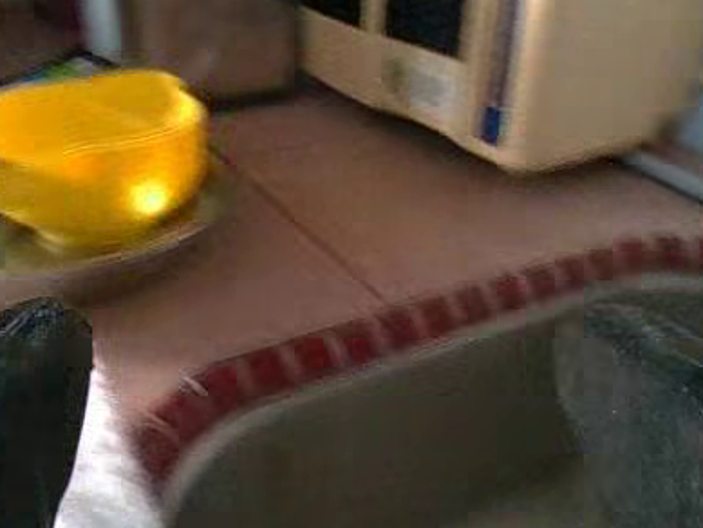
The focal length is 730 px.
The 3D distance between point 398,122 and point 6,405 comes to 43.8 centimetres.
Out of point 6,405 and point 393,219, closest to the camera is point 6,405.
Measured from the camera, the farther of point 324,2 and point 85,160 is point 324,2.
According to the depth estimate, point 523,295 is 32.3 centimetres from the camera.
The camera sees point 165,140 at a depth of 30.6 centimetres.
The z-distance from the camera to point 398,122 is 49.0 centimetres.
